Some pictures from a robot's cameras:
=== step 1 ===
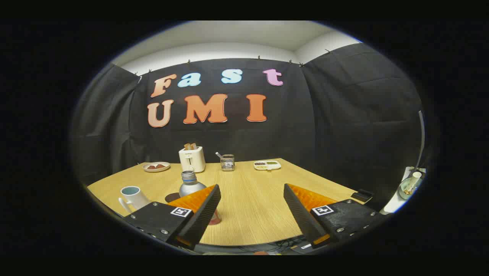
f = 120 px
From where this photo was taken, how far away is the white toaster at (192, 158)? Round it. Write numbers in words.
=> sixty-seven centimetres
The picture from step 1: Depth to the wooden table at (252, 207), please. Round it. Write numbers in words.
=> thirty-three centimetres
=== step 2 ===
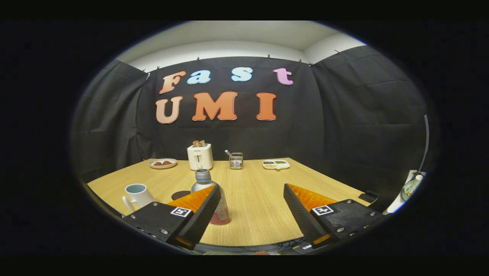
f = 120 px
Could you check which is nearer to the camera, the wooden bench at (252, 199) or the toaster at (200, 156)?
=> the wooden bench
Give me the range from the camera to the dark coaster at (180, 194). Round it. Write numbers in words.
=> thirty-seven centimetres
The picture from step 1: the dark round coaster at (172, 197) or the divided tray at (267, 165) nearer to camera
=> the dark round coaster
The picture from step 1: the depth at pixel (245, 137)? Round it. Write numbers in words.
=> ninety-seven centimetres
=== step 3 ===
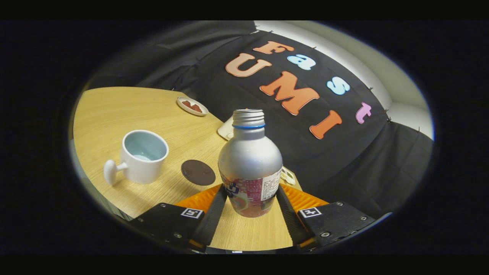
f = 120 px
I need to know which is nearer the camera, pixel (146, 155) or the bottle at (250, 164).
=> the bottle at (250, 164)
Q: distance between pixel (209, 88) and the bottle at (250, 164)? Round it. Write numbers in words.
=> one hundred two centimetres
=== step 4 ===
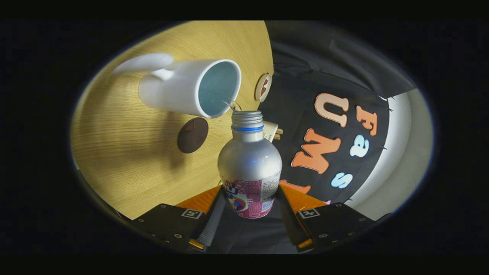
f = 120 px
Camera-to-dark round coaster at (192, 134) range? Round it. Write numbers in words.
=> twenty-six centimetres
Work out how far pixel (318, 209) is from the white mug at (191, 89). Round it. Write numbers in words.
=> fifteen centimetres
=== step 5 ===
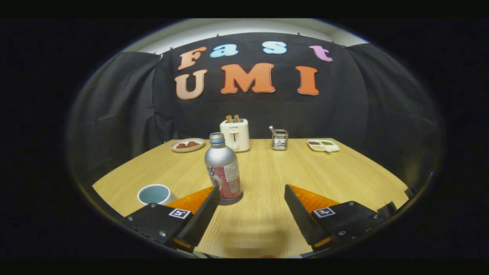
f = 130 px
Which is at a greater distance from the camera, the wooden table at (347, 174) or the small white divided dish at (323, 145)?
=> the small white divided dish
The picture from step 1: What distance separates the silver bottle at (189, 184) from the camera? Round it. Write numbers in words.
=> twenty-one centimetres
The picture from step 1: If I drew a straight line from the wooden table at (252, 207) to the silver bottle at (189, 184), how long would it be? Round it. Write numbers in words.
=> twenty-two centimetres
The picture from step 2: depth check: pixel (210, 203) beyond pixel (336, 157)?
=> no
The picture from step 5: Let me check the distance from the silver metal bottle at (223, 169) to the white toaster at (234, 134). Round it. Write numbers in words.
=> forty centimetres
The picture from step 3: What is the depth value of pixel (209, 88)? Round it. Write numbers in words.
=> ninety-one centimetres
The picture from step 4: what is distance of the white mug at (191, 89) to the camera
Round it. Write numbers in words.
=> nine centimetres
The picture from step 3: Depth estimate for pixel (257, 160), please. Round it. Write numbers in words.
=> ten centimetres
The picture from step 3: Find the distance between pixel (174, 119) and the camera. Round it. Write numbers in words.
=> forty-three centimetres
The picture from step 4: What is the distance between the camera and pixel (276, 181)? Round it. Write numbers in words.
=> twelve centimetres
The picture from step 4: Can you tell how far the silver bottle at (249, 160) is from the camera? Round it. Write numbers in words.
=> ten centimetres
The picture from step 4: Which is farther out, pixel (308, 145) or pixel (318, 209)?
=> pixel (308, 145)
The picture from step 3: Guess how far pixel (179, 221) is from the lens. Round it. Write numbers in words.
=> five centimetres
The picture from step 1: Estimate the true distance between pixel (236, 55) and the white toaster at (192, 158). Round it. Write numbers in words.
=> one hundred thirty-two centimetres
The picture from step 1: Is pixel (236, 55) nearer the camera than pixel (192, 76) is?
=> no
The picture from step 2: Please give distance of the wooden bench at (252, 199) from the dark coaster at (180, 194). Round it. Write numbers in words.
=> twenty-seven centimetres
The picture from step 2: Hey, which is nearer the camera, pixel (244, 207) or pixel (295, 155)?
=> pixel (244, 207)
